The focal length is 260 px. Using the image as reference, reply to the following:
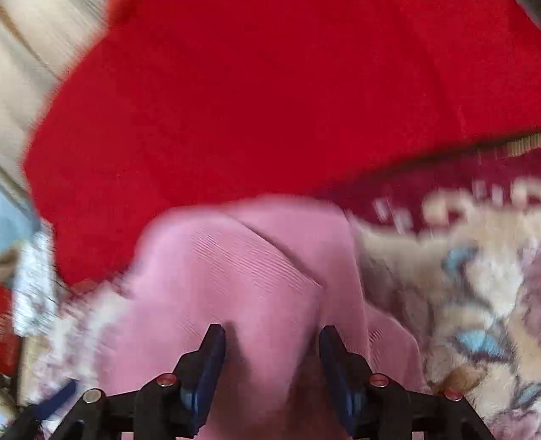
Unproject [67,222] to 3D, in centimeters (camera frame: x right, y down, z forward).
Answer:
(-53.6, -1.8, 53.5)

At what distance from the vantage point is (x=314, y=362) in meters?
0.107

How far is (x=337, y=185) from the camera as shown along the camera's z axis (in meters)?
0.297

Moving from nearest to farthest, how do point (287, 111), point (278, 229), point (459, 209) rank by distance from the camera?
point (278, 229), point (459, 209), point (287, 111)

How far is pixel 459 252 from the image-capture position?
0.166m

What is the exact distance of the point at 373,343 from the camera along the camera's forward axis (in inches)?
4.89

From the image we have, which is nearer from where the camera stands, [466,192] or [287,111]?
[466,192]

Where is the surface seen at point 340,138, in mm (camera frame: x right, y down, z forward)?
(83, -99, 294)

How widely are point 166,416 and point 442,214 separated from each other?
24.2 centimetres

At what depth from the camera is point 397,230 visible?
213mm

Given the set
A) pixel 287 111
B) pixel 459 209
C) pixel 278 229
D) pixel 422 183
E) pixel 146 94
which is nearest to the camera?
pixel 278 229

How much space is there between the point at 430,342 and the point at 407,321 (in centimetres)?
2.4

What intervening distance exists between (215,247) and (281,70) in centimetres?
26.2

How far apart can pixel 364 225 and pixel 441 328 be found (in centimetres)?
12.0

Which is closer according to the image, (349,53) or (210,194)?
(349,53)

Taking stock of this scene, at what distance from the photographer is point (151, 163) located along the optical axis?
401 mm

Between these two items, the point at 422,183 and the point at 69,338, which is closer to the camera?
the point at 422,183

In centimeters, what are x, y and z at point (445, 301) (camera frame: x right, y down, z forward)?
(12.6, 5.3, 14.8)

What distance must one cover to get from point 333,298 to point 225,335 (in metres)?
0.058

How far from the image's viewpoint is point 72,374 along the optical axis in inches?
12.06

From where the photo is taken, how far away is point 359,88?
0.885ft

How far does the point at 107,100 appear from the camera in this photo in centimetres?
39.9

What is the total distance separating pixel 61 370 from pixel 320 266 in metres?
0.577
